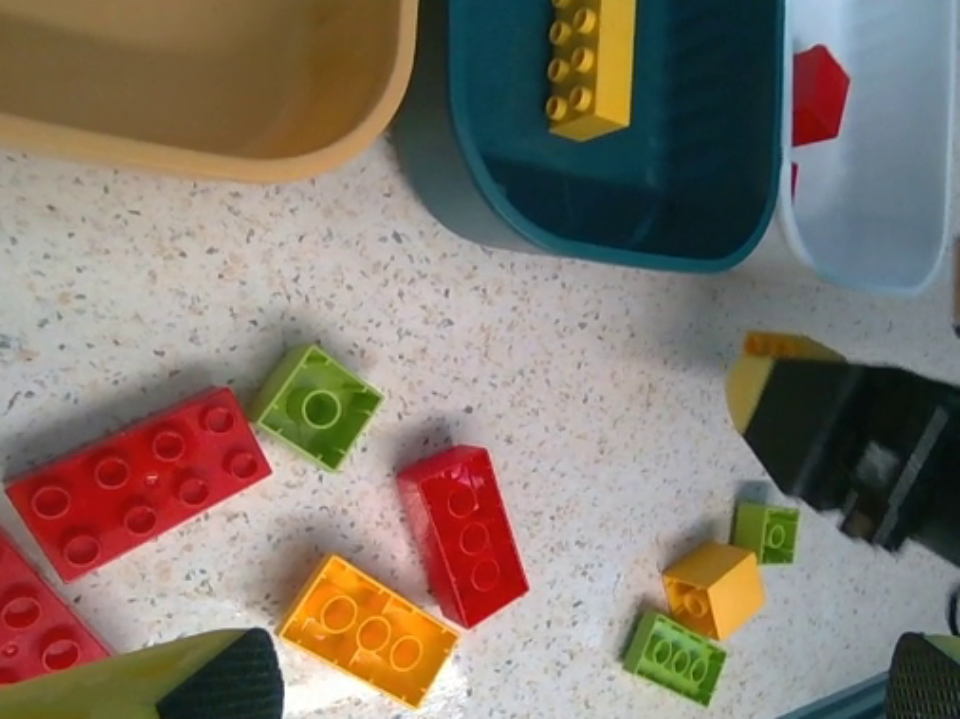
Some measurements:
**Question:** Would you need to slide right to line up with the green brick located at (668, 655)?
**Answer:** Yes.

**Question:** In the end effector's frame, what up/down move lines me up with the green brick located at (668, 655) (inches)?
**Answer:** Down: 8.3 in.

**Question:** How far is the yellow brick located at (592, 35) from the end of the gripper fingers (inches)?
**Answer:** Approx. 10.8 in.

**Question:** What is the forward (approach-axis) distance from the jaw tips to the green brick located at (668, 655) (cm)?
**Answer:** Approx. 20.5 cm.

